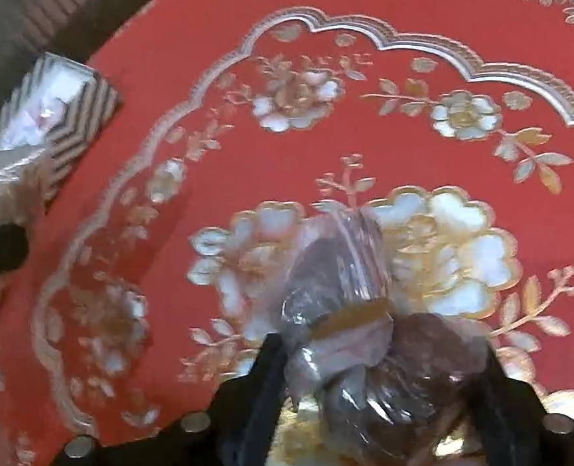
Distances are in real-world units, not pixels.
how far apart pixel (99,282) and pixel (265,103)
Best guess: 5.2 inches.
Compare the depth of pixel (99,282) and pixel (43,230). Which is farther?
Pixel (43,230) is the farther one.
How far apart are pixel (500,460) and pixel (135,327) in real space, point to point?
Just about 6.6 inches.
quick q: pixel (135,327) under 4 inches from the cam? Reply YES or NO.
NO
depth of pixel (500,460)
About 2.6 inches.
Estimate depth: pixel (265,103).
Somewhere near 8.2 inches.
